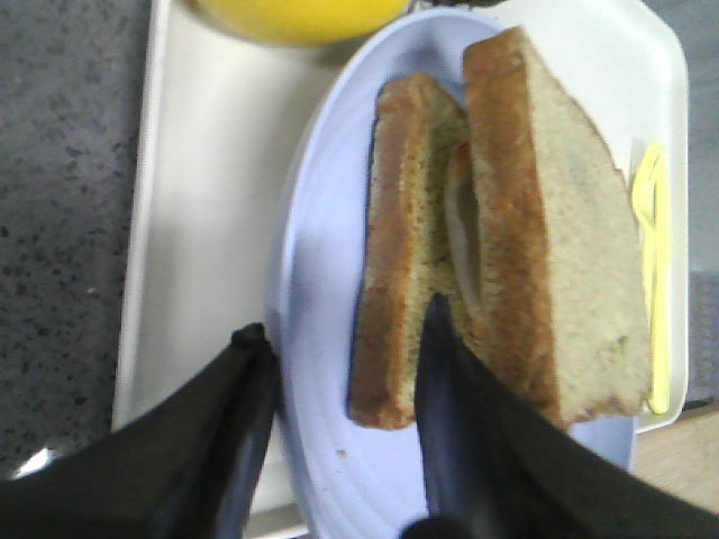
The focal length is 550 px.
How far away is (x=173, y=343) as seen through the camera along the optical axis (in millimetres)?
164

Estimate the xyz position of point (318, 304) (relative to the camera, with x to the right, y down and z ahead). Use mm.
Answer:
(-13, 18, 166)

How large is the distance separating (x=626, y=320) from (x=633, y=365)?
1.7 cm

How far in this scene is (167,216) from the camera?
164mm

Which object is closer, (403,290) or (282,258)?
(282,258)

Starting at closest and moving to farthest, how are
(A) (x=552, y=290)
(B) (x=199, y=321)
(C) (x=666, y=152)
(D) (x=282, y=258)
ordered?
(D) (x=282, y=258), (A) (x=552, y=290), (B) (x=199, y=321), (C) (x=666, y=152)

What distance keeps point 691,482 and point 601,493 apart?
15.85 inches

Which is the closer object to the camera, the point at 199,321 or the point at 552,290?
the point at 552,290

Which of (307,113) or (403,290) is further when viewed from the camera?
(307,113)

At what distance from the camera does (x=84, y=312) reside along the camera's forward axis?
5.90 inches

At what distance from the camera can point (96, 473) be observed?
0.216 feet

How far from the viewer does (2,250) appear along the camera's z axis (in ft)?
0.46

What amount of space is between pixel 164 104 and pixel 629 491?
0.15m

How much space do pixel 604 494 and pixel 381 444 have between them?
0.12 metres

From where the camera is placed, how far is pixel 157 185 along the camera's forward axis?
0.16 m

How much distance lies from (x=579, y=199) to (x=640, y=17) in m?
0.27

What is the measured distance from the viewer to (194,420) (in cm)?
8.0

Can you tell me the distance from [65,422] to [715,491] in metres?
0.46

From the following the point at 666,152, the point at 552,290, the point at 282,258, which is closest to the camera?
the point at 282,258

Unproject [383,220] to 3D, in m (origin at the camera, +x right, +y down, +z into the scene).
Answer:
(0.007, -0.008, 0.176)

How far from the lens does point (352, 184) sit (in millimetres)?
179

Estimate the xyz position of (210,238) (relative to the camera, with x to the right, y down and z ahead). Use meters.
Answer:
(-0.047, -0.002, 0.173)

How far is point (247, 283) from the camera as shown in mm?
181
